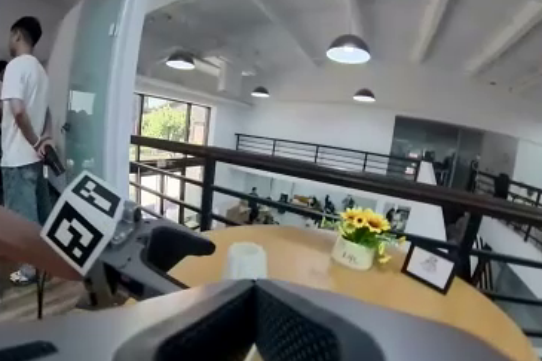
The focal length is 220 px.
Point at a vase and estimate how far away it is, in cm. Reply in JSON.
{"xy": [247, 260], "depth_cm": 24.8}
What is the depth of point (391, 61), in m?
4.403
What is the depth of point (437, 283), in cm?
46.3
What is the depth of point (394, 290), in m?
0.480
